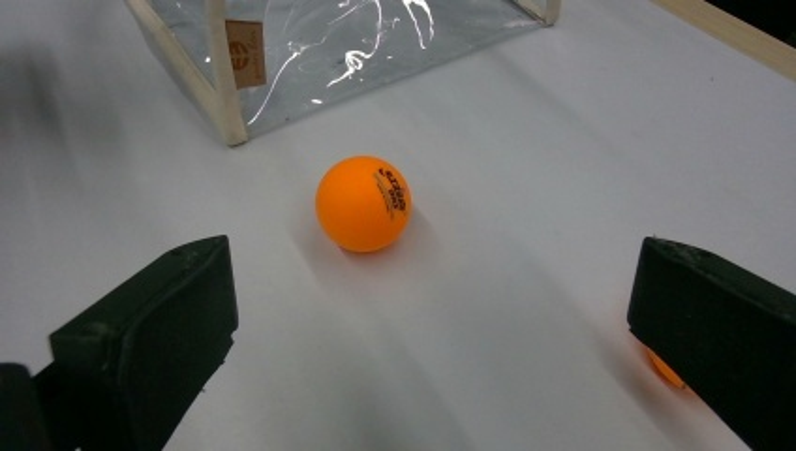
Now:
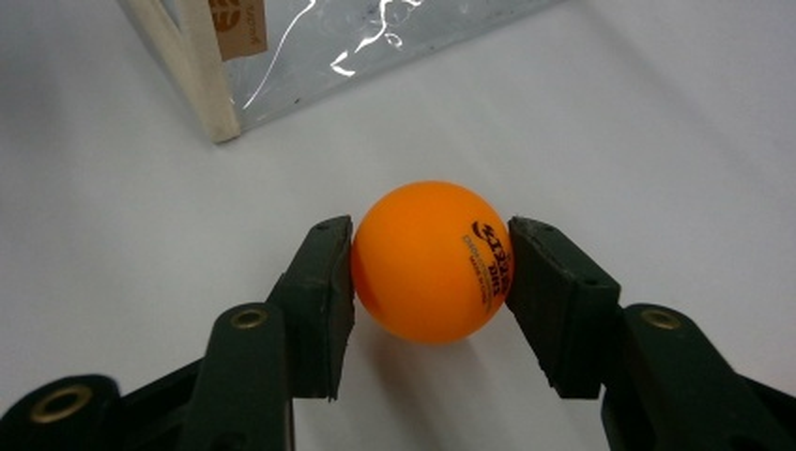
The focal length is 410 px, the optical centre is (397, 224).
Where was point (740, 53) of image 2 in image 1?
[608, 79]
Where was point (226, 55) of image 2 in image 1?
[239, 85]
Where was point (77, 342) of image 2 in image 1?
[135, 268]
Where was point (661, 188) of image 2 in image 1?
[548, 165]
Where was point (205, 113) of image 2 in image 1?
[223, 124]
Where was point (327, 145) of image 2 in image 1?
[308, 145]
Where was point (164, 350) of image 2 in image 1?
hidden
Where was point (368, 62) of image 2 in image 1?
[337, 93]
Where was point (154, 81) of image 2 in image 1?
[187, 110]
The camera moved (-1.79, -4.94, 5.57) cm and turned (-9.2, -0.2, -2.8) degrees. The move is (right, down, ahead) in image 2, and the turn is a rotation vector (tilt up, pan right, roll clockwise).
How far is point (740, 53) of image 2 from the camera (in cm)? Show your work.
Match in image 1: (608, 79)
Lens distortion: small
Without the rotation = (608, 79) rotated by (9.2, 0.2, 2.8) degrees = (634, 11)
Shift in x = 634 − 740 = -106 px
Pixels from centre = 634 − 397 = 237 px
Depth = (focal length × move right − pixels from centre × move ahead) ÷ shift = (410 × (-1.79) − 237 × 5.57) ÷ (-106) = (-733.9 − 1320.09) ÷ (-106) = -2053.99 ÷ (-106) = 19.4 cm
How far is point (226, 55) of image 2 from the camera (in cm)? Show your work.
Match in image 1: (239, 85)
Lens distortion: small
Without the rotation = (239, 85) rotated by (9.2, 0.2, 2.8) degrees = (238, -1)
Shift in y = -1 − 55 = -56 px
Pixels from centre = -1 − 224 = -225 px
Depth = (focal length × move down − pixels from centre × move ahead) ÷ shift = (410 × (-4.94) − (-225) × 5.57) ÷ (-56) = (-2025.4 − (-1253.25)) ÷ (-56) = -772.15 ÷ (-56) = 13.8 cm
